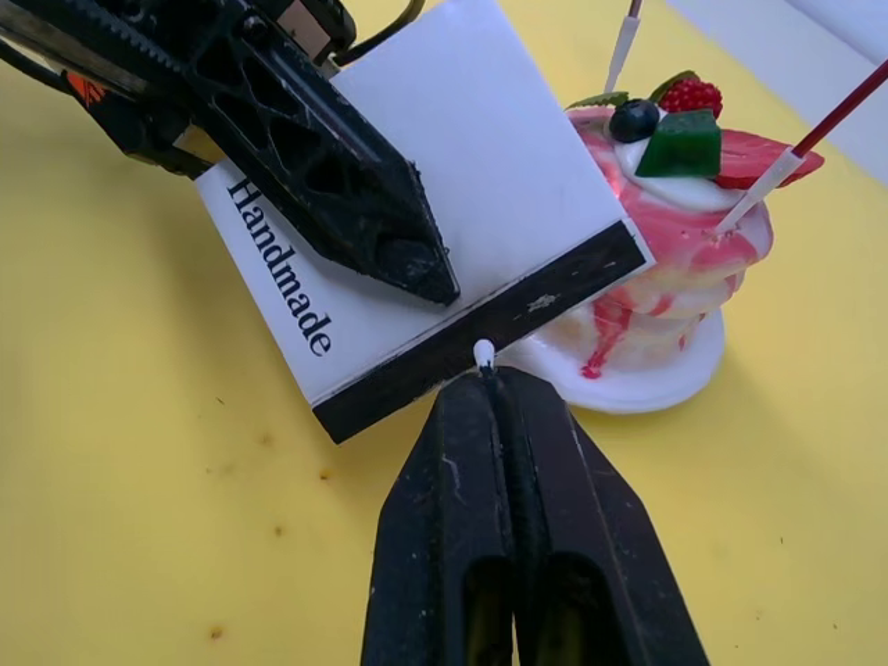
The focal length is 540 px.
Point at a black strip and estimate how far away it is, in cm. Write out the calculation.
Pixel: (608, 255)
Opposite edges: (324, 428), (634, 240)
Apparent size = sqrt((634 - 324)**2 + (428 - 240)**2) = 363 px
Real size ~ 8.5 cm
Distance = focal length * real size / apparent size = 540 * 8.5 / 363 = 12.6 cm
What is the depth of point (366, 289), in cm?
12.8
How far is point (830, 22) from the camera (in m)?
0.641
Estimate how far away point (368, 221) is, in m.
0.121
